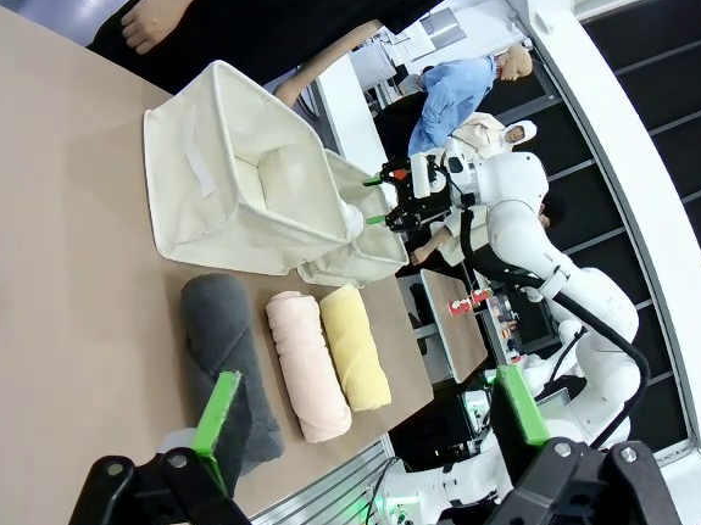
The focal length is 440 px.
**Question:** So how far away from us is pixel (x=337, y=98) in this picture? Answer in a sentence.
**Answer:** In this image, the depth of pixel (x=337, y=98) is roughly 1.505 meters.

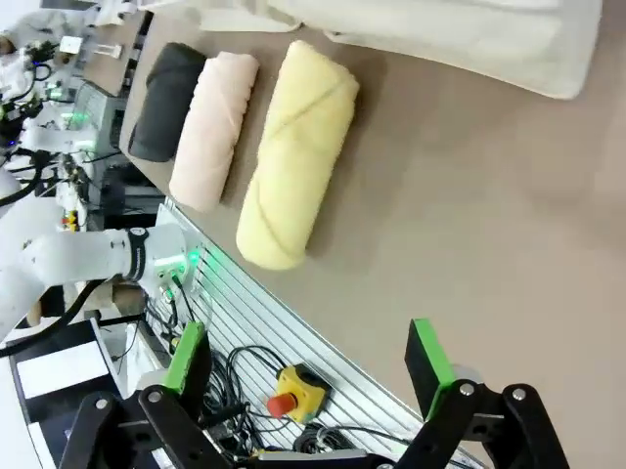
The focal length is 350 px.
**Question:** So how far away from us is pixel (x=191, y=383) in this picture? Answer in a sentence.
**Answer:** In this image, the depth of pixel (x=191, y=383) is roughly 0.105 meters.

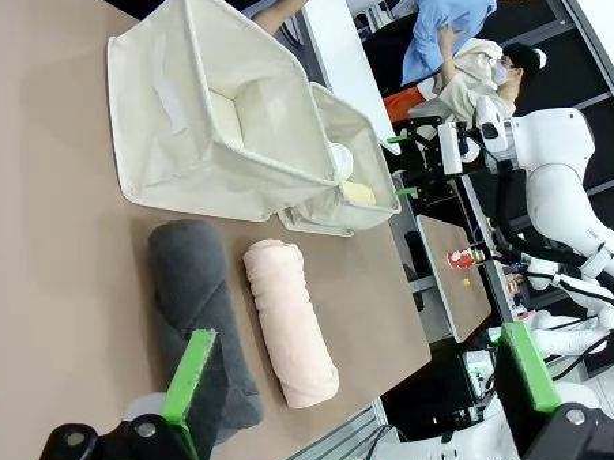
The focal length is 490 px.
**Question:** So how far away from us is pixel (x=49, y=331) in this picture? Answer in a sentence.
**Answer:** In this image, the depth of pixel (x=49, y=331) is roughly 0.366 meters.

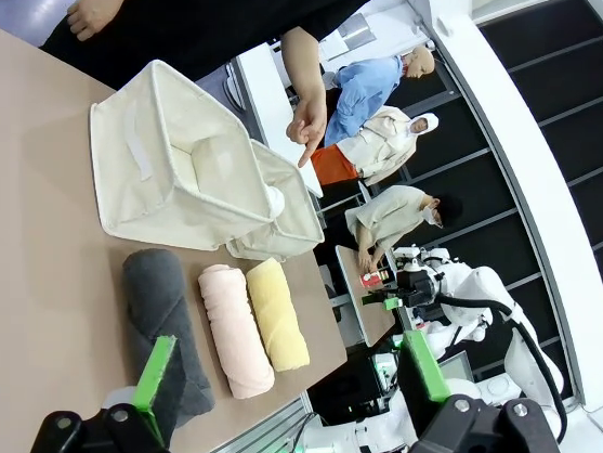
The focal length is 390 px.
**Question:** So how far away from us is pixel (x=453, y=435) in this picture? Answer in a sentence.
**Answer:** In this image, the depth of pixel (x=453, y=435) is roughly 0.076 meters.

